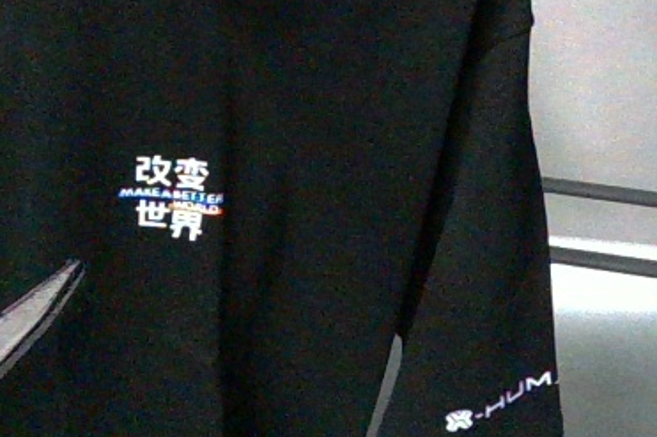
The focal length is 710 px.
(1) Determine the left-right offset of the white characters near (177, 174) from the fingertips. Measure in cm. Answer in JSON. Count left as positive.
Solution: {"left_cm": 6.6}
(2) what's the side-to-side gap from the fingers to the shirt near (188, 45)
Measure in cm. Answer in JSON. Positive means left.
Solution: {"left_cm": 5.7}
(3) The white characters near (177, 174) — how far ahead of the fingertips along the approach axis? Measure in cm. Answer in JSON.
Solution: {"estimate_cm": 17.7}
